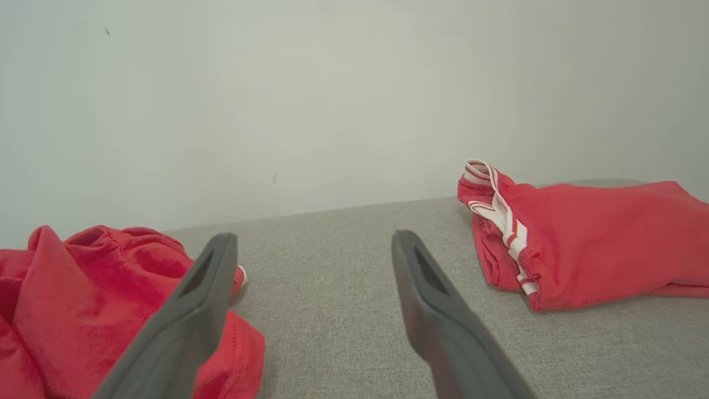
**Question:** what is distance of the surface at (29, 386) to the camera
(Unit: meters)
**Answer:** approx. 0.158m

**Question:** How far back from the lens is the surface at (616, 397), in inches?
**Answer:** approx. 7.9in

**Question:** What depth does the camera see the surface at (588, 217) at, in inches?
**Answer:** approx. 11.9in

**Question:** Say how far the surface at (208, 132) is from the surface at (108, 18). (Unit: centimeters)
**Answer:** approx. 20.0cm

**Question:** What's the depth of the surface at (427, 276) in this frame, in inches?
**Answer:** approx. 3.7in

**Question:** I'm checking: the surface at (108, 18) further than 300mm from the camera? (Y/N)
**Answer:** Y

